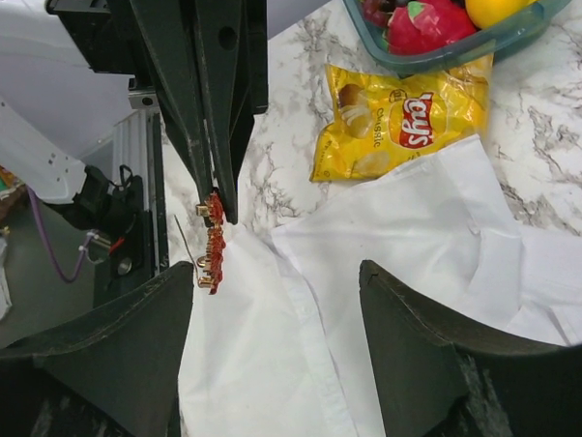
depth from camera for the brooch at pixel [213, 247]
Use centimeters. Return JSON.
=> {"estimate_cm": 16.0}
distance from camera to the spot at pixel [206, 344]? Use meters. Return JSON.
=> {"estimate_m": 0.470}
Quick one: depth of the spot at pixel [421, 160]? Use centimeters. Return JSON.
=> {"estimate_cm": 42.2}
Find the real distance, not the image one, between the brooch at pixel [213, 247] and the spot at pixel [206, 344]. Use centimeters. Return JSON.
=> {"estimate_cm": 35.0}
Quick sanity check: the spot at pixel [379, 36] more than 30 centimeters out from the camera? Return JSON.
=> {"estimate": true}
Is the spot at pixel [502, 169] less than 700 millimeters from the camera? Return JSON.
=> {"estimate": true}
